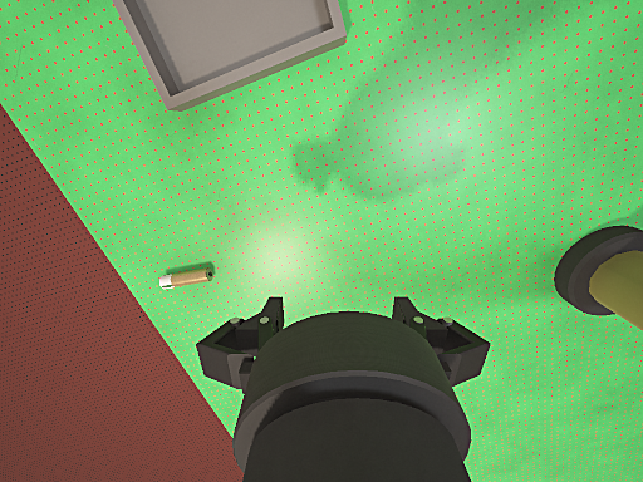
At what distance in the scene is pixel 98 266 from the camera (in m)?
1.37

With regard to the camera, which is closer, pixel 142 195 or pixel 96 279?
pixel 142 195

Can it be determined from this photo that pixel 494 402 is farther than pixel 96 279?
No

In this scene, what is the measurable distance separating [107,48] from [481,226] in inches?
13.58

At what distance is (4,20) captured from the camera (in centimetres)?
19.8

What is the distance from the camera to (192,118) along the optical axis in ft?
0.73

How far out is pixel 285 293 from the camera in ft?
0.94

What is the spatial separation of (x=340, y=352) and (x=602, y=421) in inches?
19.60

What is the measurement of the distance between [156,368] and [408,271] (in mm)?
1907

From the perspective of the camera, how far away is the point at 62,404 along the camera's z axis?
1783 mm

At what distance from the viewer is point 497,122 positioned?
0.716 feet

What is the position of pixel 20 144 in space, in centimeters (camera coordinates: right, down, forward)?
(-128.9, -41.2, 114.6)

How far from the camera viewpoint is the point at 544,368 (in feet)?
1.05

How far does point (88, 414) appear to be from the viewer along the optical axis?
71.56 inches

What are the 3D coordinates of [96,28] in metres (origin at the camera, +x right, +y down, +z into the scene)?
(-0.168, -0.158, 0.199)

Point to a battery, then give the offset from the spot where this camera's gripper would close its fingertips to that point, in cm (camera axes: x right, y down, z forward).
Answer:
(186, 278), offset (-14.4, -0.5, 10.2)

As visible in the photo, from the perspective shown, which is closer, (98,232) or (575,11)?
(575,11)

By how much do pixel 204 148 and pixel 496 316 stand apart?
340 mm
